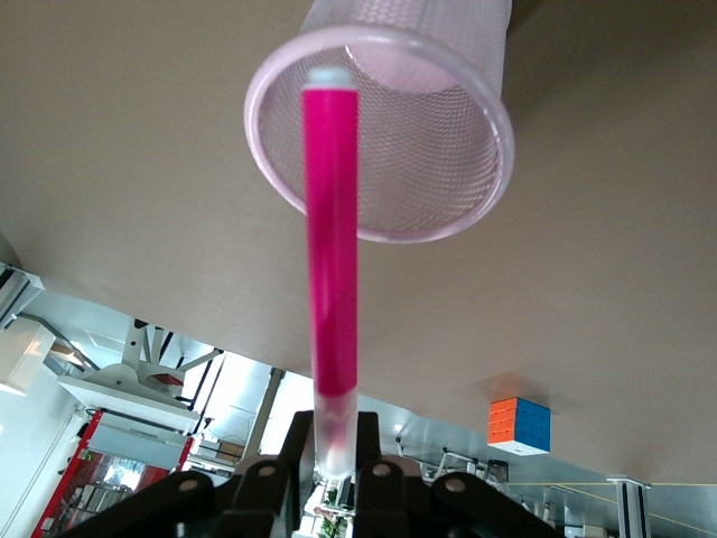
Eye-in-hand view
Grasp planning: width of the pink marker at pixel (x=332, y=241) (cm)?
About 1.2 centimeters, judging by the image.

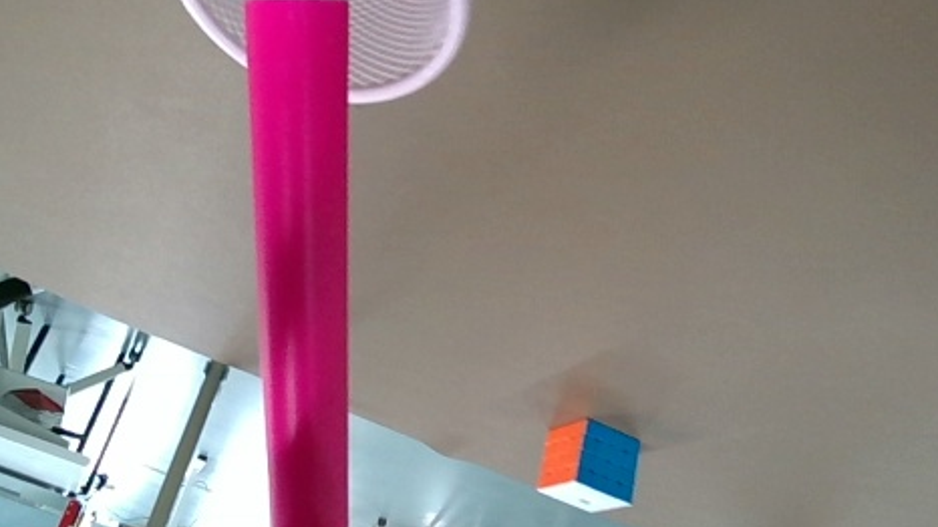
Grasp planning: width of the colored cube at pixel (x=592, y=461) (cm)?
About 8.2 centimeters, judging by the image.

